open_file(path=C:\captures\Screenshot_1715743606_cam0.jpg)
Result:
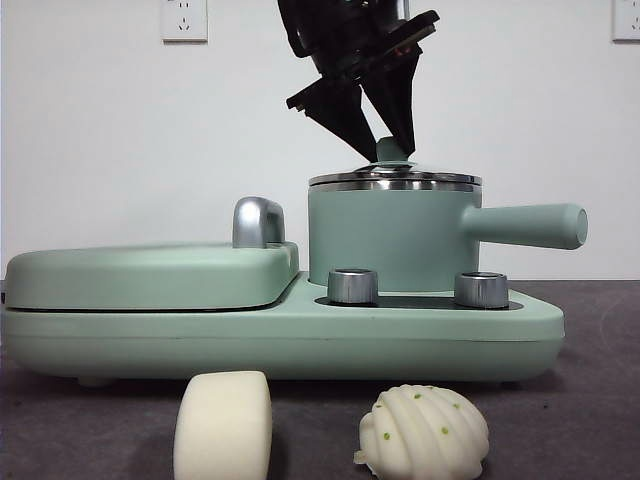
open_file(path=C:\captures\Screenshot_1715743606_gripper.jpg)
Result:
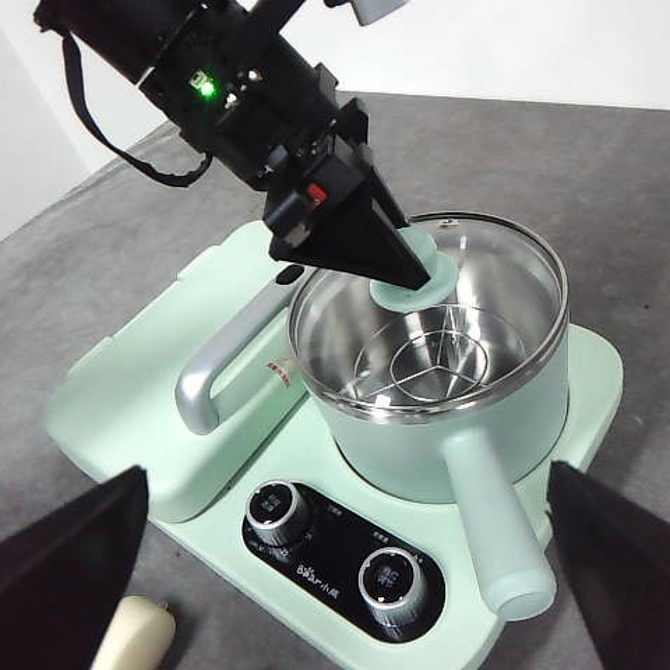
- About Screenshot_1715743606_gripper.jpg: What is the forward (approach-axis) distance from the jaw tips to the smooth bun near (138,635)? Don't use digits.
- eighteen centimetres
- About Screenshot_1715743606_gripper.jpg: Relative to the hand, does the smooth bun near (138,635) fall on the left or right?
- left
